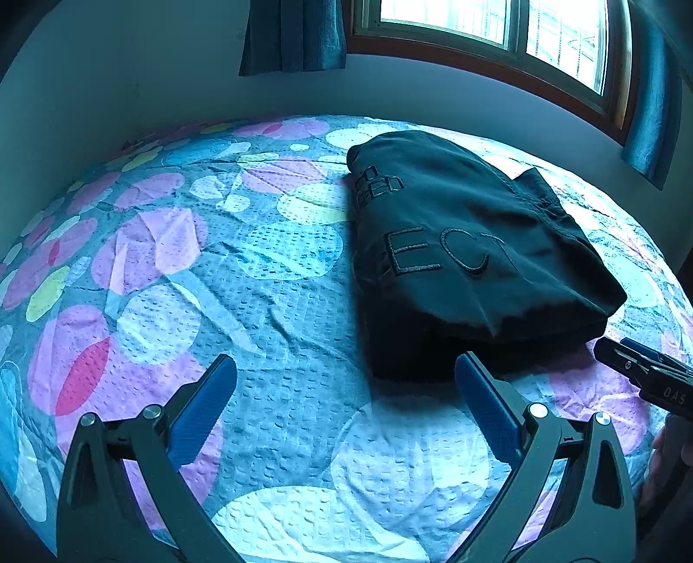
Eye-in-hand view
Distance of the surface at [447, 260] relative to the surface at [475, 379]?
83mm.
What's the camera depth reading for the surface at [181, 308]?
189mm.
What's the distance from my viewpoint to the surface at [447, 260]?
154mm.
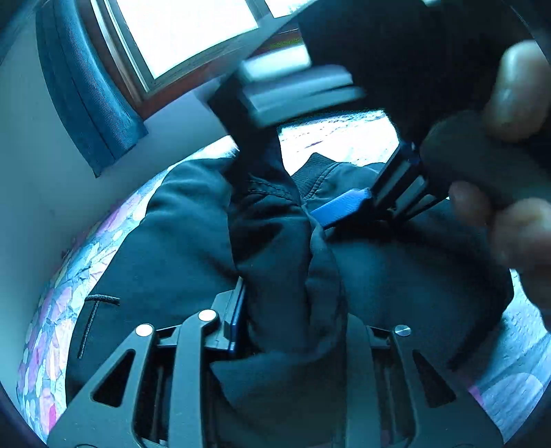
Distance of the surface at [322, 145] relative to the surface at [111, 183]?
874mm.
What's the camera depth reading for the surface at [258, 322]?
86mm.
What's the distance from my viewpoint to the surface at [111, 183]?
703mm.
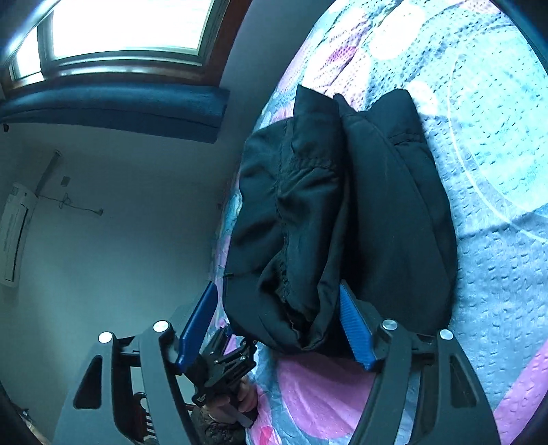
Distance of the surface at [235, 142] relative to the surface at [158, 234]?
770mm.
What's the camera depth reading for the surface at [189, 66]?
704mm.
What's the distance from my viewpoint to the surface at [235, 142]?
1097mm.
